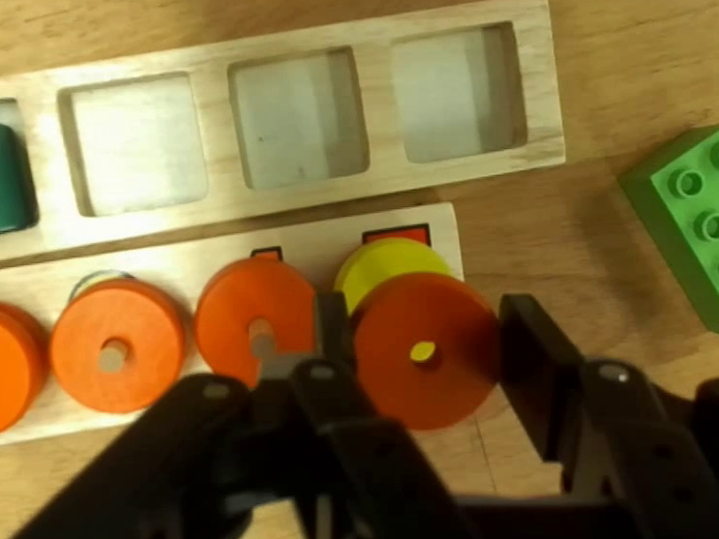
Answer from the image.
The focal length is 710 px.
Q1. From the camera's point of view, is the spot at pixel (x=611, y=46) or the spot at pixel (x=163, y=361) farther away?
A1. the spot at pixel (x=611, y=46)

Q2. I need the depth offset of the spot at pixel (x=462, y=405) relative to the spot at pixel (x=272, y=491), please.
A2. 4.5 centimetres

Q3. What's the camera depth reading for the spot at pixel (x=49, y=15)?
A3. 20.9 centimetres

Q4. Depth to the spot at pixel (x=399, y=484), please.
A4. 9.2 centimetres

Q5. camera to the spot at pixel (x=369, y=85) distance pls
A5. 21.4 centimetres

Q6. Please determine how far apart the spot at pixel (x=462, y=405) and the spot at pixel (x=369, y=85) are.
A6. 10.1 centimetres

